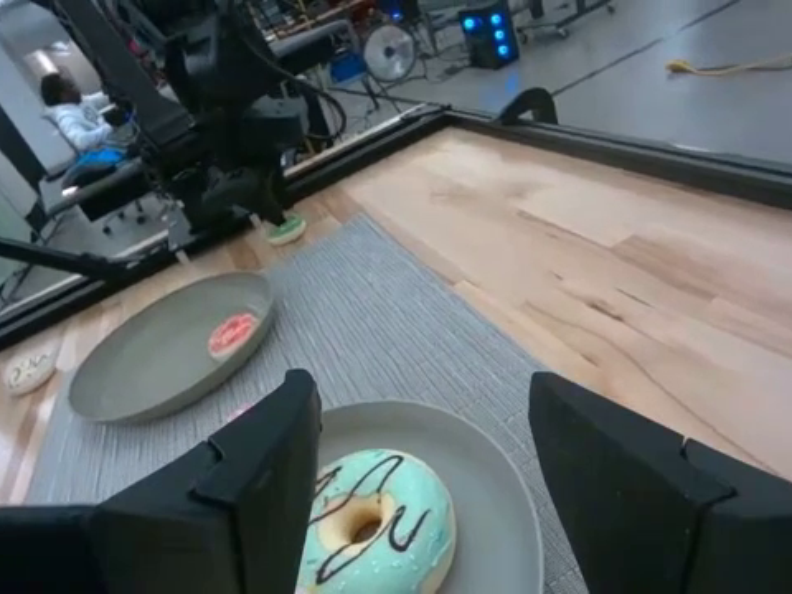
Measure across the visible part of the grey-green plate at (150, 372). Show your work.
Actual size ≈ 18.7 cm
Opposite edges: (79, 415), (270, 288)
Size in the image = sqrt((270 - 79)^2 + (415 - 288)^2) = 229 px
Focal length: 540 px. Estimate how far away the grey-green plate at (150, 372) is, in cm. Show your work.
Depth = focal length * actual size / size in the image = 540 * 18.7 / 229 = 44.1 cm
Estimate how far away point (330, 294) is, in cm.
48.6
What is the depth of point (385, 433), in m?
0.309
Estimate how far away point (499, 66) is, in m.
4.197
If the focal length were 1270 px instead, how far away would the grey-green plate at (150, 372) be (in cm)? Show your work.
Depth = focal length * actual size / size in the image = 1270 * 18.7 / 229 = 103.7 cm
